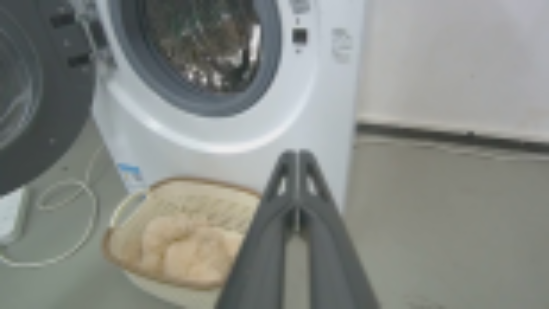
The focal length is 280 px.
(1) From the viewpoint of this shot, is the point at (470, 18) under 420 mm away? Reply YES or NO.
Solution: NO.
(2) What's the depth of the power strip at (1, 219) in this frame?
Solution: 790 mm, roughly.
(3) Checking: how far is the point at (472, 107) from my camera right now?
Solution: I'd say 883 mm.
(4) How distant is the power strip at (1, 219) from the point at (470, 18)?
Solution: 1456 mm
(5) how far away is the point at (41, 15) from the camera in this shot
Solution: Its depth is about 465 mm.
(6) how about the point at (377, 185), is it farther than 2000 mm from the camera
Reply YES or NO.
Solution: NO.
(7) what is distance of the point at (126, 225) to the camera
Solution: Roughly 598 mm from the viewpoint.
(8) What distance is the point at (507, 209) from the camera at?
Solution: Roughly 718 mm from the viewpoint.
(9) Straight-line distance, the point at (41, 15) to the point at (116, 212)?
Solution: About 378 mm apart.
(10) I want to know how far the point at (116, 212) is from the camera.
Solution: About 579 mm from the camera.
